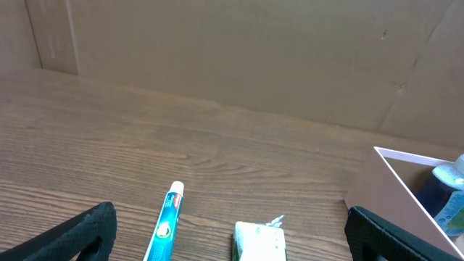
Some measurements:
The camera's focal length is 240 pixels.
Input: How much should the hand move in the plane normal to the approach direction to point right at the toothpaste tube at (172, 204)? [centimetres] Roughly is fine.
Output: 7 cm to the left, 13 cm down
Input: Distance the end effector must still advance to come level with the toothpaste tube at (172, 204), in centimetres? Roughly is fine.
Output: 14 cm
